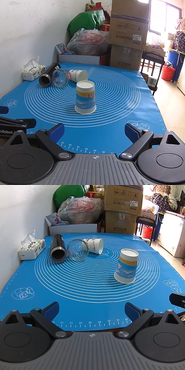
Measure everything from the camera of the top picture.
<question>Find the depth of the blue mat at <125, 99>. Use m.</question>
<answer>roughly 0.401 metres</answer>
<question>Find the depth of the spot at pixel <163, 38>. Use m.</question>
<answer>roughly 0.684 metres</answer>
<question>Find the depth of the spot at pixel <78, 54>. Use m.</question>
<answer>roughly 0.829 metres</answer>
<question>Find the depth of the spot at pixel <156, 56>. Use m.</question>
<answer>roughly 0.719 metres</answer>
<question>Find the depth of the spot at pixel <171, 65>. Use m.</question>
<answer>roughly 1.823 metres</answer>
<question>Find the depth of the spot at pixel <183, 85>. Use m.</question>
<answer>roughly 1.547 metres</answer>
